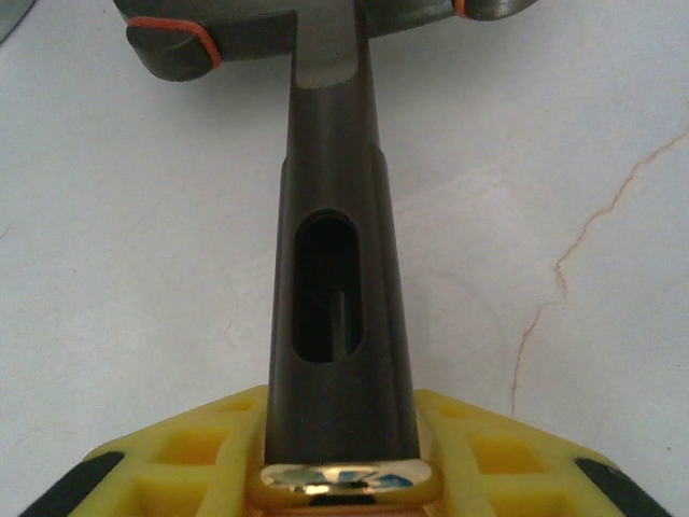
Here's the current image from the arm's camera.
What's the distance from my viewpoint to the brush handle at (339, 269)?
0.081 m
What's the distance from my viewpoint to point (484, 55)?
0.151 m
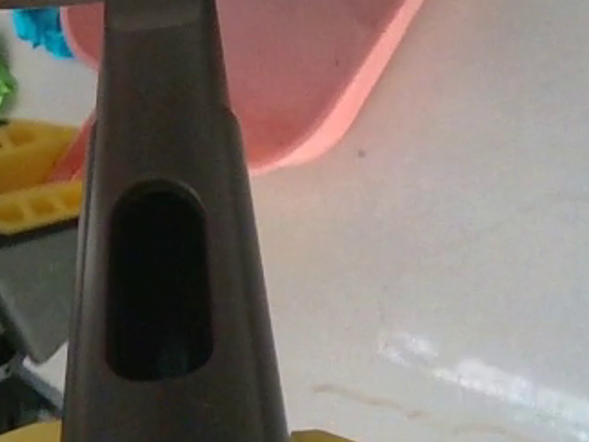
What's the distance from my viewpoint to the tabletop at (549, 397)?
0.200 m
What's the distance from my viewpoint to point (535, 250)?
0.198 m
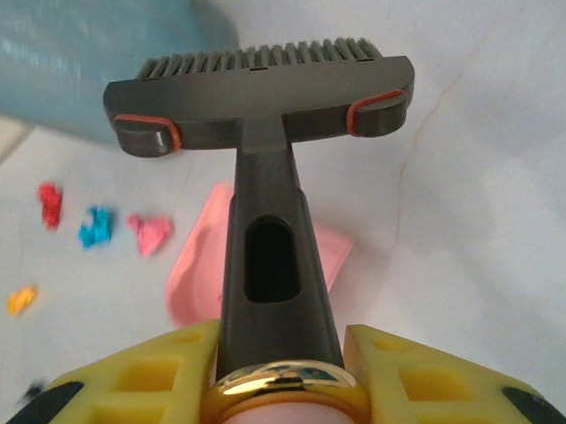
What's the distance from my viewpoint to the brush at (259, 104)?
0.155 m
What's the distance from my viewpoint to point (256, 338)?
0.075 m
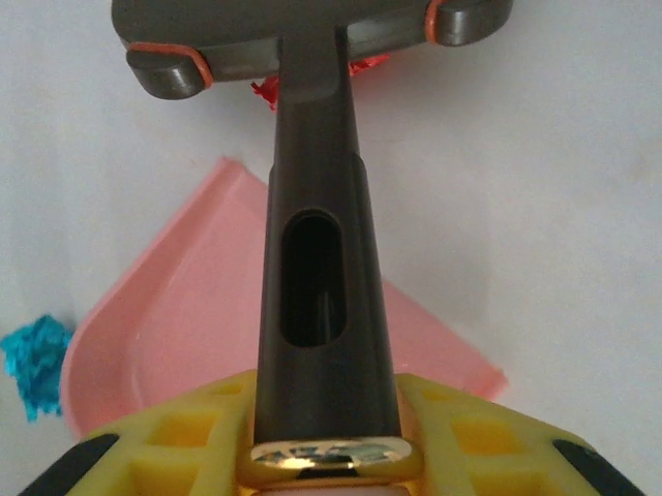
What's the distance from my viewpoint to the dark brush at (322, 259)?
0.084 m
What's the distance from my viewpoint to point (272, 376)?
0.070 m
